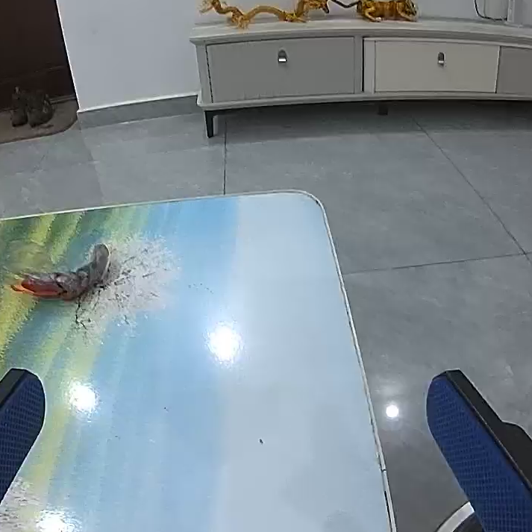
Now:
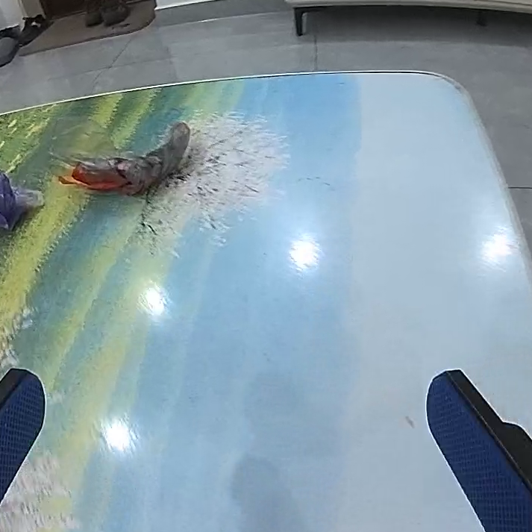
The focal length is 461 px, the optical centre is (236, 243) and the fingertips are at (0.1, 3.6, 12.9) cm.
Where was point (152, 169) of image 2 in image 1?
[81, 281]
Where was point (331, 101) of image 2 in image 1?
[216, 221]
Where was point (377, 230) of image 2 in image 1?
[247, 325]
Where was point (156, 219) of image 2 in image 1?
[86, 318]
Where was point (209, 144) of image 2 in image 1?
[123, 260]
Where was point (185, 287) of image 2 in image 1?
[109, 370]
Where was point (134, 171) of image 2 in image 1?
[69, 283]
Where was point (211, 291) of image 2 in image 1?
[128, 370]
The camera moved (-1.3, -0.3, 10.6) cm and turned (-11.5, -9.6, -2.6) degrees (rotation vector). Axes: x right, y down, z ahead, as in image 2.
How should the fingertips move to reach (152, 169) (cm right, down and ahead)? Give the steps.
Same point in image 1: (81, 281)
Lens distortion: too large to triangulate
Estimated depth: about 28.4 cm
Right of the camera: about -5.3 cm
Down from the camera: about -4.7 cm
Offset = (right, down, depth) - fingertips = (-5.3, -4.7, 28.4) - (0.1, 3.6, 12.9) = (-5.4, -8.3, 15.5) cm
Is that point where the fingertips would close? no
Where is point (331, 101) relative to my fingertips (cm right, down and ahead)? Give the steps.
Same point in image 1: (216, 221)
Lens distortion: too large to triangulate
Estimated depth: about 32.6 cm
Right of the camera: about 7.1 cm
Down from the camera: about -10.6 cm
Offset = (right, down, depth) - fingertips = (7.1, -10.6, 32.6) - (0.1, 3.6, 12.9) = (7.0, -14.2, 19.7) cm
Is that point where the fingertips would close? no
